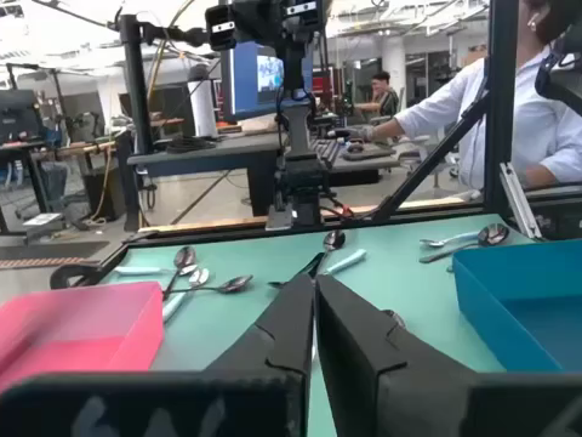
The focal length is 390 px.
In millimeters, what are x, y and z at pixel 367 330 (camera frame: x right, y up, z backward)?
(14, -20, -72)

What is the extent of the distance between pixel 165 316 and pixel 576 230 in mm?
779

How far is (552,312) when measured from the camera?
456 millimetres

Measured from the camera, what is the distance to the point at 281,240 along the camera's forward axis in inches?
29.59

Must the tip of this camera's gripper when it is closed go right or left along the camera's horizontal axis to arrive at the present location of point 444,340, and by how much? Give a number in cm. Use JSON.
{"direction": "right", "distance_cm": 15.5}

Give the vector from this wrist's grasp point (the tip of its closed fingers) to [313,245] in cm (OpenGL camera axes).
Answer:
(3.3, -2.9, -60.3)

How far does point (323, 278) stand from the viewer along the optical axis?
0.333ft

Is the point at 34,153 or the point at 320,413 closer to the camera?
the point at 320,413

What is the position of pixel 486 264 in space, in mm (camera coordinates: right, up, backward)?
(246, -57, -499)

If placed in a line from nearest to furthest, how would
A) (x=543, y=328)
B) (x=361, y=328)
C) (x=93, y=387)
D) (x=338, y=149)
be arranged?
(x=93, y=387) < (x=361, y=328) < (x=543, y=328) < (x=338, y=149)

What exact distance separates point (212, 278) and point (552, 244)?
46.9 cm

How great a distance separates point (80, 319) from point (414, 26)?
485.7 cm

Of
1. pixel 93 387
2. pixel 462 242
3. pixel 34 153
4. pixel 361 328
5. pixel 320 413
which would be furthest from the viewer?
pixel 34 153

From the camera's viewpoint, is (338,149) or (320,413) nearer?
(320,413)

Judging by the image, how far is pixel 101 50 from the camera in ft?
14.11

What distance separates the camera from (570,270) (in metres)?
0.49

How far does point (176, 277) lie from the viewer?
2.083 ft

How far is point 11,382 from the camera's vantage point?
0.41 m

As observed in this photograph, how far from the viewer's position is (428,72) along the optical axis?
4.56 metres

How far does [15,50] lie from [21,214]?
6.040 feet

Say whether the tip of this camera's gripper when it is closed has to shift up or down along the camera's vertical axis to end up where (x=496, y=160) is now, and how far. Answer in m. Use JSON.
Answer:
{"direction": "up", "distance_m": 0.127}

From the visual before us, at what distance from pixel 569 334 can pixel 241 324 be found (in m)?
0.36

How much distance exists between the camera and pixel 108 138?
4405mm

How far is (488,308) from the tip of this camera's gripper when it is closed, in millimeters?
333

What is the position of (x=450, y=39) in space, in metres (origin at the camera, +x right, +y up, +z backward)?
(1.793, 2.016, -4.478)

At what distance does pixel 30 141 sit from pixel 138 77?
125.36 inches

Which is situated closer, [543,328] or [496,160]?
[543,328]
